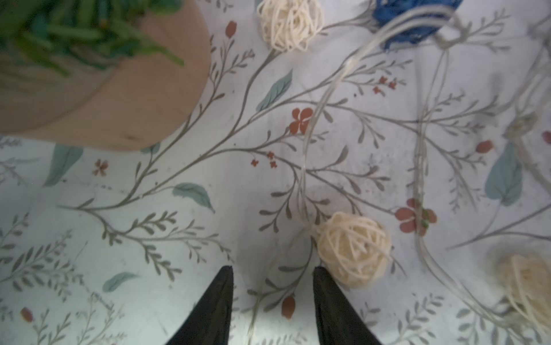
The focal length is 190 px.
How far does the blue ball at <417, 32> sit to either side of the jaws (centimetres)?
7.4 centimetres to the right
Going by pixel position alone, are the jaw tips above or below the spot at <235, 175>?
below
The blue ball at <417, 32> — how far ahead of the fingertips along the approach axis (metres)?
approximately 0.057 metres
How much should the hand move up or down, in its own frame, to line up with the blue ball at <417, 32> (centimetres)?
10.2 centimetres up
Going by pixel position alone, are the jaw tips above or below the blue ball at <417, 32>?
below
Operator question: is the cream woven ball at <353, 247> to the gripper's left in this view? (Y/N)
N
